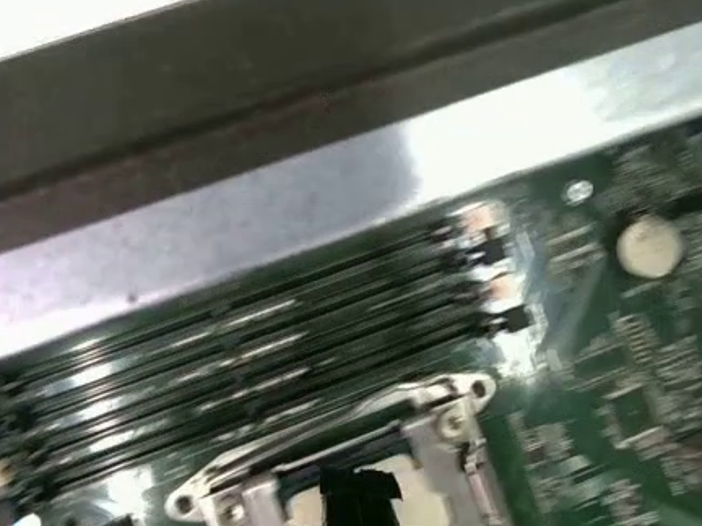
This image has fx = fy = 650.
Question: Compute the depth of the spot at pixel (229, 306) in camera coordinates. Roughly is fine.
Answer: 190 mm

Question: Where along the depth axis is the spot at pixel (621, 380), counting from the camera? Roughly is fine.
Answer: 211 mm

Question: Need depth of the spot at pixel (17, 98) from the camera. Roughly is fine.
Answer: 40 mm

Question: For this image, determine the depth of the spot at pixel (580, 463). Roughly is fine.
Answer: 208 mm

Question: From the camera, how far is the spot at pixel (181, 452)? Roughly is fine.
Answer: 188 mm

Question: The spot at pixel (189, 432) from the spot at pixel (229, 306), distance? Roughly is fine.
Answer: 39 mm

